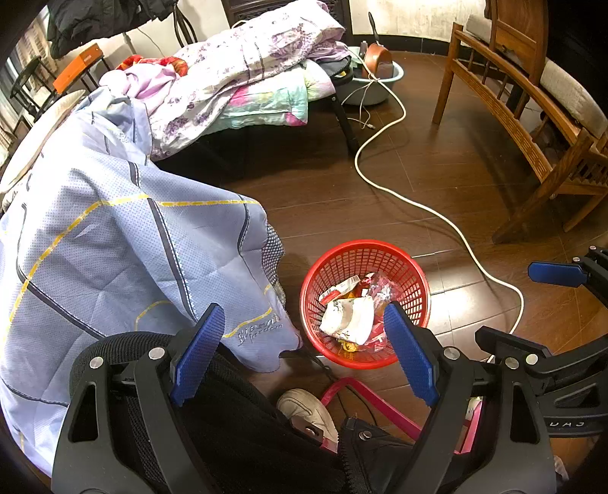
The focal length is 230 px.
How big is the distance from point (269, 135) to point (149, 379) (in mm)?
868

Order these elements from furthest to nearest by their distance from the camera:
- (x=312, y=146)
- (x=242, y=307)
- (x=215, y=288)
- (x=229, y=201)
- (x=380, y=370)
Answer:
(x=312, y=146) > (x=380, y=370) > (x=229, y=201) > (x=242, y=307) > (x=215, y=288)

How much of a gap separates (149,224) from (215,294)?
0.091m

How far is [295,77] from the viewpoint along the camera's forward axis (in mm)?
420

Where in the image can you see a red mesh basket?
[414, 277]

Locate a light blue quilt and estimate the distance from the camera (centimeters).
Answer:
(114,243), 15.2 centimeters

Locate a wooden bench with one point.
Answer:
(532, 125)

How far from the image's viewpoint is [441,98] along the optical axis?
614 millimetres

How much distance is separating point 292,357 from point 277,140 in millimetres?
687

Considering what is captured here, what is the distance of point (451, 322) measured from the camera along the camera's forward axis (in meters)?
0.452

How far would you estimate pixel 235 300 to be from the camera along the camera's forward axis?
0.228 metres

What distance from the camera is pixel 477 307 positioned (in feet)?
1.477

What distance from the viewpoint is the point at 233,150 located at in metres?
0.786

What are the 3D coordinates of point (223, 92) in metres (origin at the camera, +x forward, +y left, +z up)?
(0.420, 0.182, 0.336)

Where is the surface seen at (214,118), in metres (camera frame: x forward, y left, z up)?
(0.455, 0.209, 0.285)

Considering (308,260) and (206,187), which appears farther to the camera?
(308,260)

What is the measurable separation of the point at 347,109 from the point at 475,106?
26.78 inches

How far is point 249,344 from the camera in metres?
0.256

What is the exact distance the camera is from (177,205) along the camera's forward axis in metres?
0.201

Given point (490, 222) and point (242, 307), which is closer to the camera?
point (242, 307)
